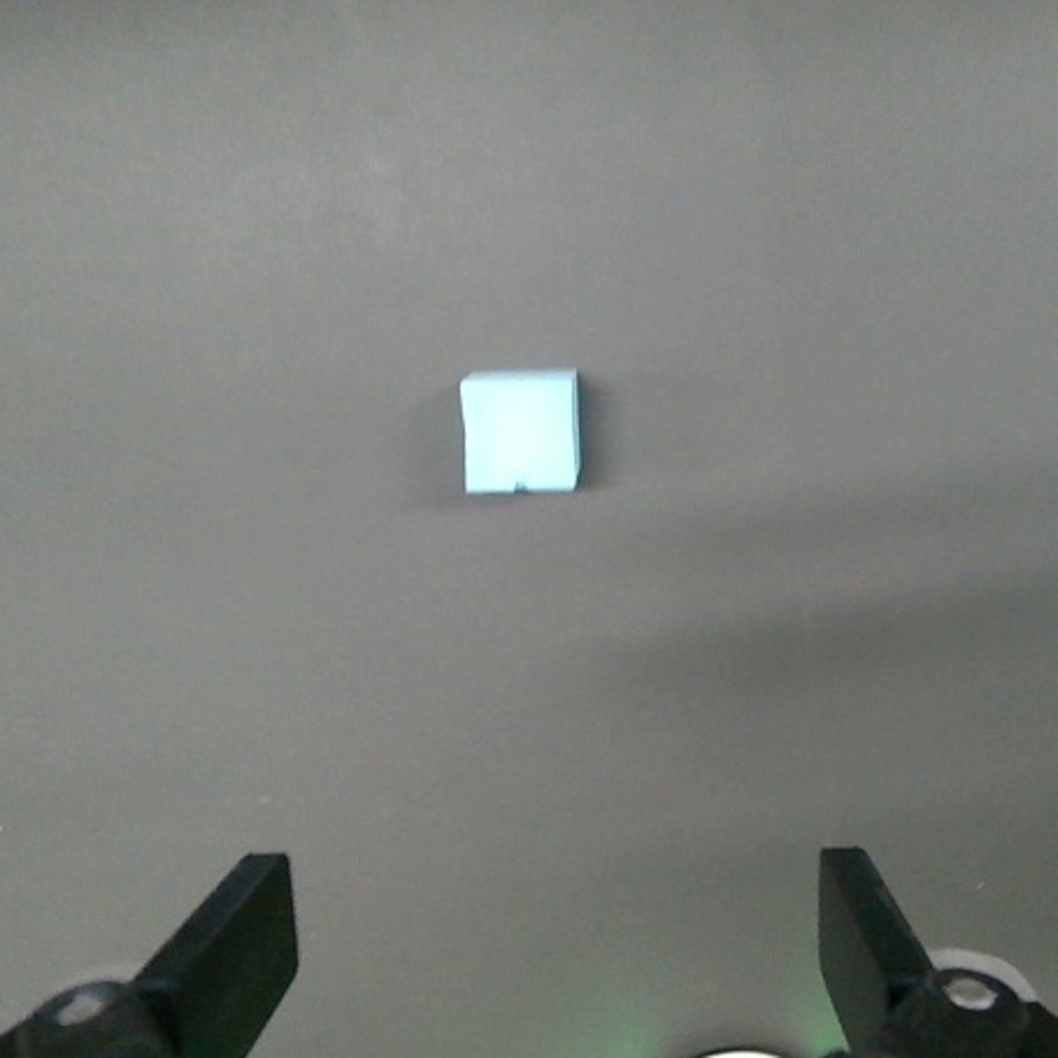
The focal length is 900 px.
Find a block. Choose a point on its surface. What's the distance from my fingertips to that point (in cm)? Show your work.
Where the fingertips would meet: pixel (559, 908), depth ≈ 16.4 cm
Block: pixel (519, 412), depth ≈ 48.2 cm
Ahead = object depth − fingertip depth = 48.2 − 16.4 = 31.8 cm
Right of the fingertips ≈ -4.1 cm
Down from the fingertips ≈ -14.5 cm
Straight-line distance = √(ahead² + right² + down²) = √(31.8² + (-4.1)² + (-14.5)²) = 35.2 cm
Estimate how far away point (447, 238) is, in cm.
51.4
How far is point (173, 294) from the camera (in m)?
0.520
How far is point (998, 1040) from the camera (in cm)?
9.7
